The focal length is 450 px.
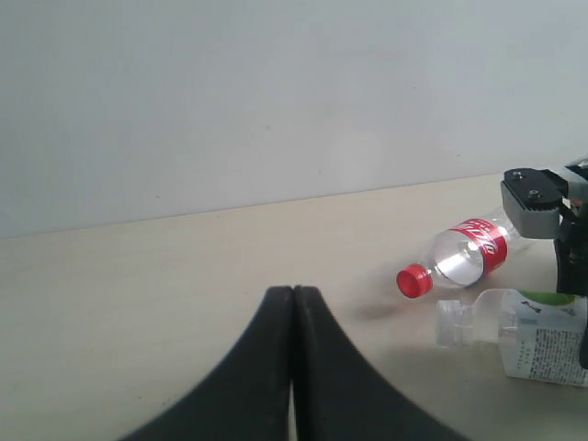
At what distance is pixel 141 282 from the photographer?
1.747 feet

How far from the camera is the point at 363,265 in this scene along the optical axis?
54.4 centimetres

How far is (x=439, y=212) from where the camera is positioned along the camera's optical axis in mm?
672

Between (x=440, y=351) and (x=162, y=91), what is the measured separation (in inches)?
18.13

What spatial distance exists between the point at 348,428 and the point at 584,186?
0.319 meters

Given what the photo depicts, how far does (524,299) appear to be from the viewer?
365 millimetres

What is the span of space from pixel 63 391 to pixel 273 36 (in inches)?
18.47

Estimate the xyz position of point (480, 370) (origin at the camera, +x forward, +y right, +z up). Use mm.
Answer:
(386, 160, -144)

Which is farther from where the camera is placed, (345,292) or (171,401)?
(345,292)

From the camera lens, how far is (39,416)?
362 millimetres

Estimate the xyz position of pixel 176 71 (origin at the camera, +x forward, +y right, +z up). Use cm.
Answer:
(59.8, -15.2, 17.0)

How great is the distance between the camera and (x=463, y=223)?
0.504m

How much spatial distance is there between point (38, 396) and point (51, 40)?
403 mm

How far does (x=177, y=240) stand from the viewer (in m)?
0.624

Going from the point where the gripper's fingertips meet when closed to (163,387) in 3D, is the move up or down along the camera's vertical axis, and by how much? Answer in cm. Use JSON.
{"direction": "down", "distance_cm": 12.6}

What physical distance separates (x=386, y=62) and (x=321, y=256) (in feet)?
0.988

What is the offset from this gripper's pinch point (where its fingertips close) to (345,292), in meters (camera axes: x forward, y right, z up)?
(0.375, 0.057, -0.069)

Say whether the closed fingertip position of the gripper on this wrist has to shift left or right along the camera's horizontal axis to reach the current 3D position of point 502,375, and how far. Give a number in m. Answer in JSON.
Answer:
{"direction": "right", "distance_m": 0.173}

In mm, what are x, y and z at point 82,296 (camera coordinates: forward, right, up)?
(512, -236, -108)

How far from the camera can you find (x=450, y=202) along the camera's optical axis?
0.701 m

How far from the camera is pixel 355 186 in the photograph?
743 millimetres

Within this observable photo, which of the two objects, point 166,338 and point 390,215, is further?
point 390,215

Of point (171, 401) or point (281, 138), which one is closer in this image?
point (171, 401)

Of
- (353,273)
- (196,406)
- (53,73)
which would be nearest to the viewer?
(196,406)

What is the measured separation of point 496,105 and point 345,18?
297mm

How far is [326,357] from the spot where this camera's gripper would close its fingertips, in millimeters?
38

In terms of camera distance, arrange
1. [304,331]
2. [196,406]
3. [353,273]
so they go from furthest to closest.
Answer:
[353,273]
[304,331]
[196,406]
